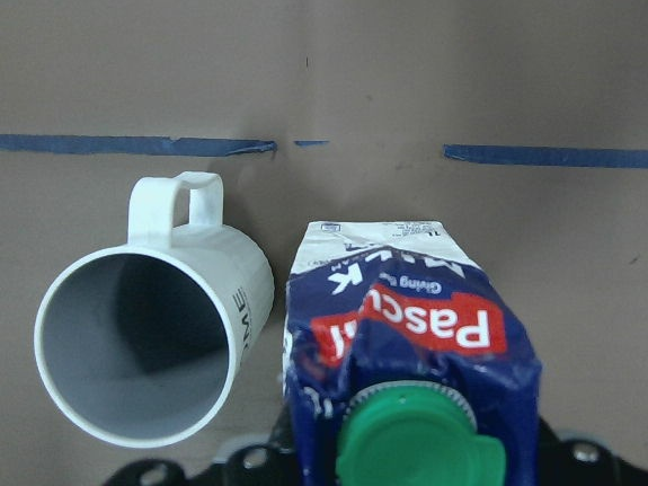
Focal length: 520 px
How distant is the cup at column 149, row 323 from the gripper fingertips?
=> roughly 0.178 meters
